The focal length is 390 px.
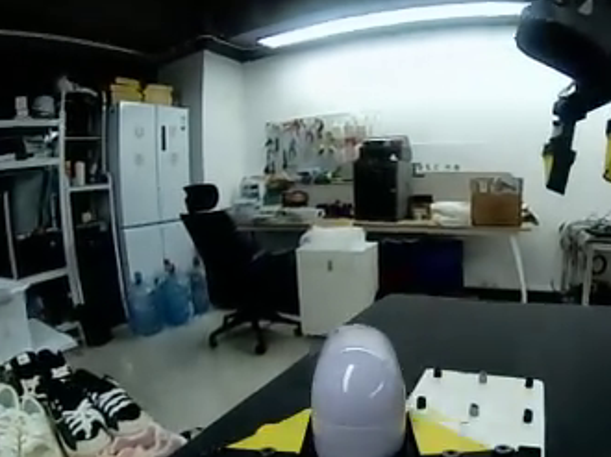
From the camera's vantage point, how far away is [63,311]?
8.719 ft

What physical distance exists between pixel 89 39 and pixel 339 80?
2.405 m

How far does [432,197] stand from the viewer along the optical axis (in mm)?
2964

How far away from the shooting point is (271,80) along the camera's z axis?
398.1 centimetres

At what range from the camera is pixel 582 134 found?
246.0 cm

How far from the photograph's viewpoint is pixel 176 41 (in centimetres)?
352.2

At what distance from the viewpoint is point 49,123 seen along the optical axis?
8.235 feet

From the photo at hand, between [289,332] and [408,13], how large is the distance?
103.80 inches

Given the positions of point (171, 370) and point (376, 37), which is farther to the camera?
point (376, 37)

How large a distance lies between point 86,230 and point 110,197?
0.352 m

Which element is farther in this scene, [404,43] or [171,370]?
[404,43]

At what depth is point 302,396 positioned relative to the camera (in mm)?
452

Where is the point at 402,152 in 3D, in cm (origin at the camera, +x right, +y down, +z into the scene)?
(74.2, -60.1, 294.6)

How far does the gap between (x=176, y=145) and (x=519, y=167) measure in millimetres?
3024

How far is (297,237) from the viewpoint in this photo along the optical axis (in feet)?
12.299

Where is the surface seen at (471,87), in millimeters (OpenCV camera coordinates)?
(1338, -1216, 2922)

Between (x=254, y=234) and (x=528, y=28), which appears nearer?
(x=528, y=28)

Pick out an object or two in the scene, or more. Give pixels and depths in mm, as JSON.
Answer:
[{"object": "case", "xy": [358, 417], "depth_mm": 77}]
